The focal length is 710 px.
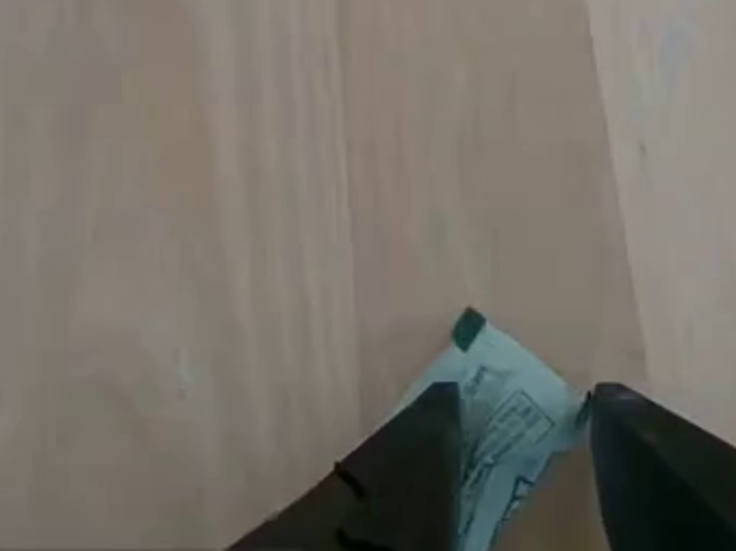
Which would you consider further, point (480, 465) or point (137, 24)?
point (137, 24)

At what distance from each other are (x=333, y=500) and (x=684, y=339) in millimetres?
75

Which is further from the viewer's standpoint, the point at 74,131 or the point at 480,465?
the point at 74,131

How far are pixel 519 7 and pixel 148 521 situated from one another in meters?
0.111

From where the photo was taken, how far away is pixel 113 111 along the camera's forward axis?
13.1 cm

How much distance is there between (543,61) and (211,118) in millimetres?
62

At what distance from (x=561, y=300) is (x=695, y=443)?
4.3 centimetres

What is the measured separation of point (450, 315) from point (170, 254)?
4.8 cm

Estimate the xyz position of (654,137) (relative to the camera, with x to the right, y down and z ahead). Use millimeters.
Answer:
(53, -25, 125)

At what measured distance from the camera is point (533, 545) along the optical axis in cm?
10.7

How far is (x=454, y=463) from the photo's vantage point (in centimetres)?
9.0

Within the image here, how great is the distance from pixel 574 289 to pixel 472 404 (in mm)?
28

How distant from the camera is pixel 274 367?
4.65 inches

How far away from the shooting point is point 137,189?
12.7cm

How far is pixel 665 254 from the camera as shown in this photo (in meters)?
0.119

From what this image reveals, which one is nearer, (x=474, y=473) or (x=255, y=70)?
(x=474, y=473)

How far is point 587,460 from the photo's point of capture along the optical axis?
0.361 feet

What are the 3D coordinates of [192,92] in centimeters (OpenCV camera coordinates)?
(-3.1, -3.3, 13.1)

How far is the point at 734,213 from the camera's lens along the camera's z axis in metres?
0.120

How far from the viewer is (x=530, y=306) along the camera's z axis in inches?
4.66

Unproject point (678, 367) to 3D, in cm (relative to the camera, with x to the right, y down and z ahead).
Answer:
(5.3, 1.6, 11.4)
